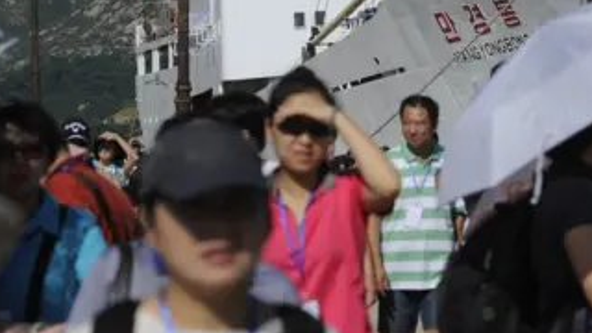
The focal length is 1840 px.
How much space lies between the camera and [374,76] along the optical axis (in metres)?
32.8

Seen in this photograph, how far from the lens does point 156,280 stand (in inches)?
130

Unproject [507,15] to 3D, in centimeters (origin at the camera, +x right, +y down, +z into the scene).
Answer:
(354, -252, 3053)

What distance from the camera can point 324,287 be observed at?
5.94 m

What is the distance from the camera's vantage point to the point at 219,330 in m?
2.98

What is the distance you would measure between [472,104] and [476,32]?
26.1 meters

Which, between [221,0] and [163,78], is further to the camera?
[163,78]

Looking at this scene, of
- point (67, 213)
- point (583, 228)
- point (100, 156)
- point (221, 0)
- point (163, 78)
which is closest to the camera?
point (583, 228)

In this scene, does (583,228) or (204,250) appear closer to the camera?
(204,250)

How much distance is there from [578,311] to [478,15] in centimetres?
2661

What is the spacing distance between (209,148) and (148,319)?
0.98 ft

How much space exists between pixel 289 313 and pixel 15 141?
8.17 feet

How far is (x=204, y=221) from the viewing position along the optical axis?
2.94m

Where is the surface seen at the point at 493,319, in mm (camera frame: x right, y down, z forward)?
(492, 381, 4585)

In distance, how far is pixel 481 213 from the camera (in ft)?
15.8

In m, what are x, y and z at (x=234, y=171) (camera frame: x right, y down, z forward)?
(-0.10, 0.01, 2.93)

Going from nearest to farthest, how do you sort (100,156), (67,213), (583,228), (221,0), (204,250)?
(204,250), (583,228), (67,213), (100,156), (221,0)

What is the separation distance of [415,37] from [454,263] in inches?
1073

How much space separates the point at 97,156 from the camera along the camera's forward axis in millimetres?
16348

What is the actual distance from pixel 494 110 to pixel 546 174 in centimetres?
22

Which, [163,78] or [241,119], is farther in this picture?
[163,78]

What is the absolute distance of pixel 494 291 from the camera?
15.1ft

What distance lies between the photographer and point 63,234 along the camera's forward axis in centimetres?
522
